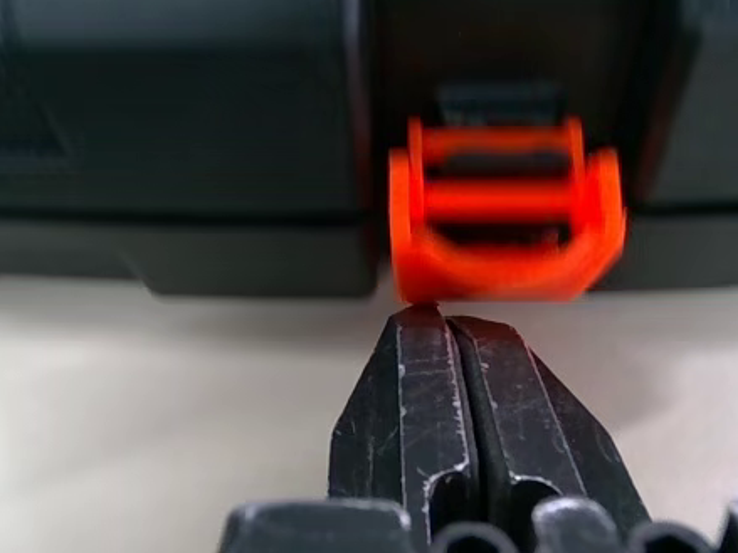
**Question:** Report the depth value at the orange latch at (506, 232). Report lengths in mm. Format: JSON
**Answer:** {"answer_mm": 79}

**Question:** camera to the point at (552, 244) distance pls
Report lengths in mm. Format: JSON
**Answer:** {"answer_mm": 78}

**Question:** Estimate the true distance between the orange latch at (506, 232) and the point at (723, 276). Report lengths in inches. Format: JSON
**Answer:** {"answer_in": 1.9}

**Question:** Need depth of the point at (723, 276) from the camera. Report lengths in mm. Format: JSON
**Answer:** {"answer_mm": 105}

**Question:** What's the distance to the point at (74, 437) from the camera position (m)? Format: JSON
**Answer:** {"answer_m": 0.104}

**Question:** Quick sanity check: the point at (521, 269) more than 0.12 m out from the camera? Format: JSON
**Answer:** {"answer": false}

